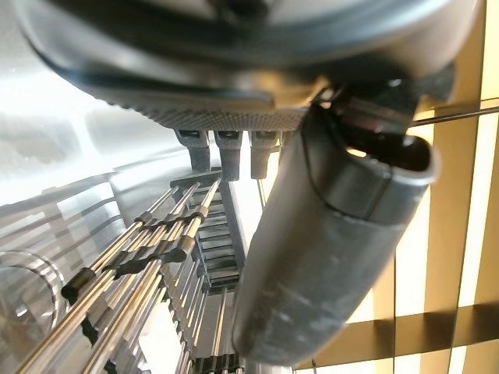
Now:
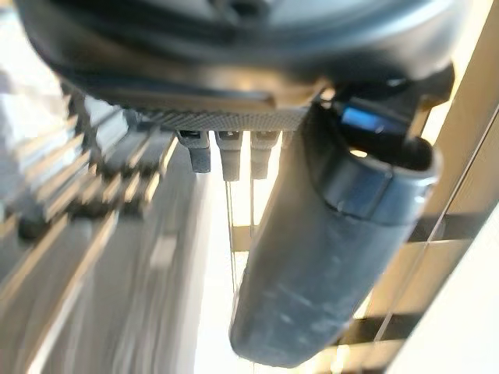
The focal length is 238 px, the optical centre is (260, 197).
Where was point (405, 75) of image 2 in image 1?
on the gripper
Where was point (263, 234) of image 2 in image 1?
on the gripper
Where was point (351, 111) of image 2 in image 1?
moved
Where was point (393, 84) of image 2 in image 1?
on the gripper
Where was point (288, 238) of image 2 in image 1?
on the gripper
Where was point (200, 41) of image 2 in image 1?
on the gripper
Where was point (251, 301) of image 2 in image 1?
on the gripper
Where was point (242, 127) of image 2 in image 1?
on the gripper
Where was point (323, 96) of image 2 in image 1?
on the gripper
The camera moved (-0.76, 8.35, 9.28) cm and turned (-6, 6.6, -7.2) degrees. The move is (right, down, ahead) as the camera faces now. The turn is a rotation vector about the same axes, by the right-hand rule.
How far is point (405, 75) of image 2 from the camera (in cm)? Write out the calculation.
In image 1: it moves with the camera, so can't triangulate
Depth by eye ≈ 4.9 cm
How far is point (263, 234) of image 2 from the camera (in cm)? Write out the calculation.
In image 1: it moves with the camera, so can't triangulate
Depth by eye ≈ 6.4 cm
